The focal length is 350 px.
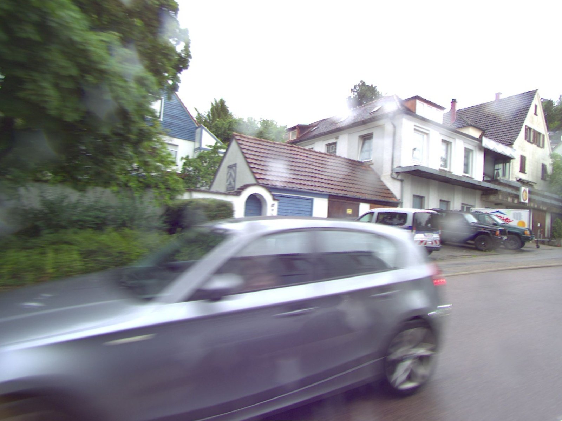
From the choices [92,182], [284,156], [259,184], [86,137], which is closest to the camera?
[86,137]

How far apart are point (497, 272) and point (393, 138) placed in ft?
38.5

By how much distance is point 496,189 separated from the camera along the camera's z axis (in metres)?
23.2

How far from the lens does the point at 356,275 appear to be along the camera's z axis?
2.86 metres

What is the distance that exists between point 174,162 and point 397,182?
13723mm

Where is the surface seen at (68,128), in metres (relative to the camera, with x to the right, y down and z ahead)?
(-3.89, -1.45, 6.46)

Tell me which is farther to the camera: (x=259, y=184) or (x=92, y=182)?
(x=259, y=184)

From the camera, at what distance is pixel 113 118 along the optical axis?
683 centimetres

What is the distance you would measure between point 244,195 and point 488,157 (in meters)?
22.3

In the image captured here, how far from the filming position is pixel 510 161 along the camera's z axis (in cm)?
2998

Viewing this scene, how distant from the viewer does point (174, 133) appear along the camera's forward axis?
24.4 metres

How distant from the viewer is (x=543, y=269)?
9.02 meters

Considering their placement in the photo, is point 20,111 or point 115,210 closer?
point 20,111

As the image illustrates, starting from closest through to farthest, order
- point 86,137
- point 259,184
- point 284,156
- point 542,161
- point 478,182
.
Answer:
1. point 86,137
2. point 259,184
3. point 284,156
4. point 478,182
5. point 542,161

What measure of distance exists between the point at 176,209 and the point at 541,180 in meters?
34.2

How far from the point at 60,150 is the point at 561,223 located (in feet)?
119

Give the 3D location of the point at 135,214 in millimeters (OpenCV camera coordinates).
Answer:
(-4201, 109, 10109)

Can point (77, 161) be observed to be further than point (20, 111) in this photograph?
Yes

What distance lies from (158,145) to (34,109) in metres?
19.8

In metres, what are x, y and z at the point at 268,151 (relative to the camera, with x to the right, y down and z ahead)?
(-0.57, -2.68, 16.31)

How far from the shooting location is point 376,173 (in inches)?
753

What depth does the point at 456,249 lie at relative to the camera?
49.7 feet

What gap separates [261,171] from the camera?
14.5 meters
